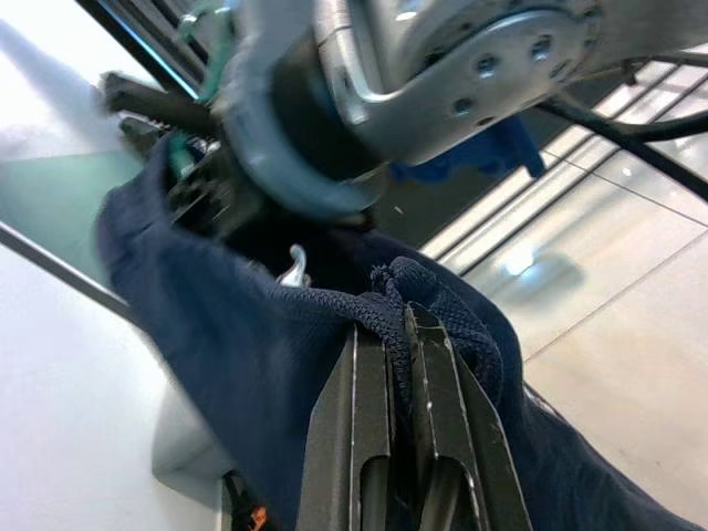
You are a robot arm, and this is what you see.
Guess how far the surface at 468,394 is from the lens. Use a full sentence.
Measured from the camera, the surface at 468,394 is 7.5 cm away.
Which is closer to the camera if you compare the surface at 637,37 and the surface at 382,375? Use a full sentence.
Of the surface at 637,37 and the surface at 382,375, the shallower in depth is the surface at 382,375.
How much is the distance from the surface at 326,427 to the surface at 371,59? Use a full sentence.
distance from the surface at 326,427 to the surface at 371,59 is roughly 10.2 cm
I want to know how far the surface at 451,49 is from the surface at 637,37. Use a full sentence.
A straight line from the surface at 451,49 to the surface at 637,37 would be 6.5 cm long.
Tell which is farther away: the surface at 451,49 or the surface at 326,427. Use a full sentence.
Between the surface at 451,49 and the surface at 326,427, the greater distance from the camera belongs to the surface at 451,49.
